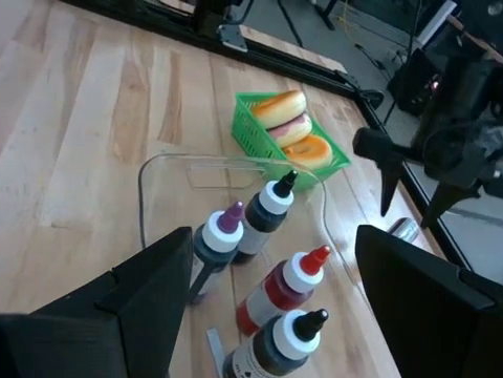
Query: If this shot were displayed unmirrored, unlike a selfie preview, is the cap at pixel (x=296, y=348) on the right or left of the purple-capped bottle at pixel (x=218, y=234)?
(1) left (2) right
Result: 2
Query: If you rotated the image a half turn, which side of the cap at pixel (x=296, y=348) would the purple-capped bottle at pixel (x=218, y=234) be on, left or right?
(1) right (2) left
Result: 1
